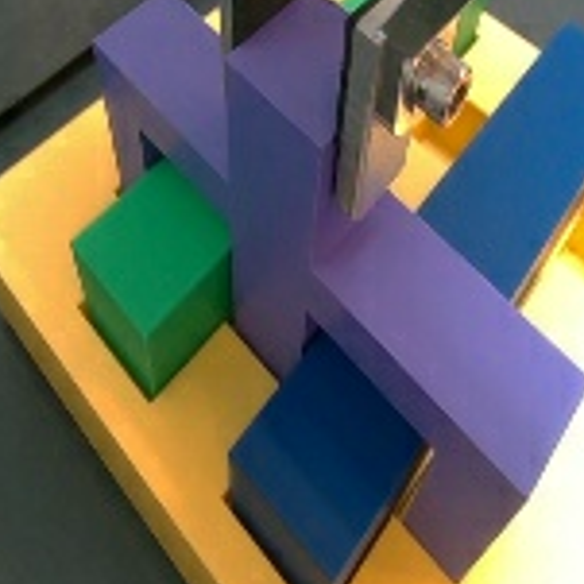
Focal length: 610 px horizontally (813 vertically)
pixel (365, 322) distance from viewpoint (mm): 148
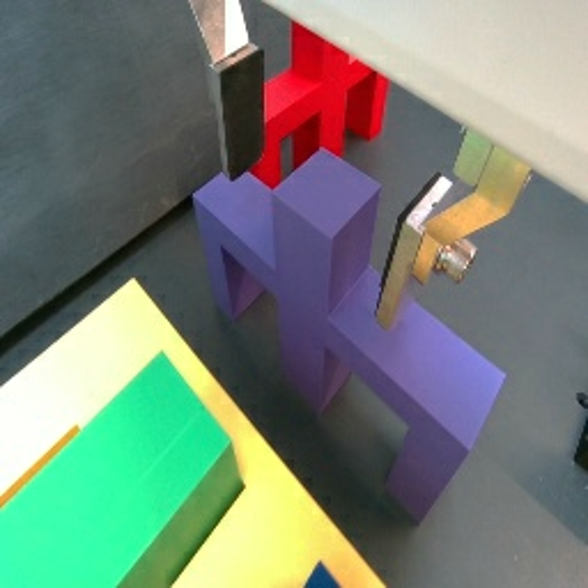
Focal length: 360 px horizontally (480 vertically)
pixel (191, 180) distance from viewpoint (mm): 285
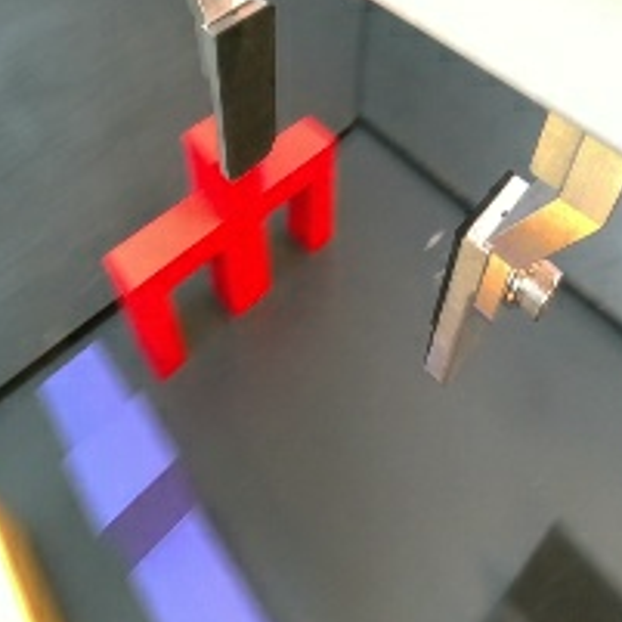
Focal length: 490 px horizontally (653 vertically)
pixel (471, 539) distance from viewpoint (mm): 266
